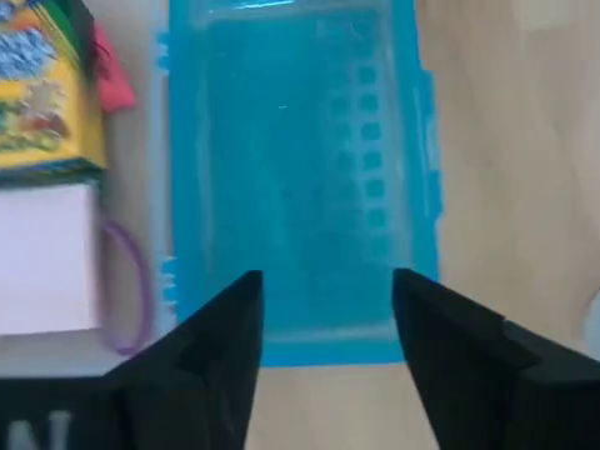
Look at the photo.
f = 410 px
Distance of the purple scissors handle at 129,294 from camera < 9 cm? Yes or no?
No
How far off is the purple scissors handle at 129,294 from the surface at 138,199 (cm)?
5.5
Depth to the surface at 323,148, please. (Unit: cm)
24.3
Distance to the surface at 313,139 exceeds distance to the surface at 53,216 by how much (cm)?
3.9
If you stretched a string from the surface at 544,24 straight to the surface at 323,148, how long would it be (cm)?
18.3
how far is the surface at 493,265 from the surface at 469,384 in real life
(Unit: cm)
21.0
